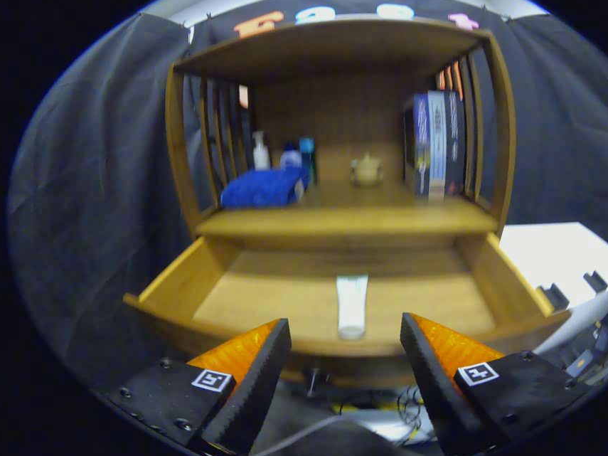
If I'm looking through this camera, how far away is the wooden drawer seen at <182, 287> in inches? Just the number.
14.2

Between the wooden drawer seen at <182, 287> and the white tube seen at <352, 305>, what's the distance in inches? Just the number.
11.6

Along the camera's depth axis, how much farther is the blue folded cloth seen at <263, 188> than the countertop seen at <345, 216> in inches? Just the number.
3.2

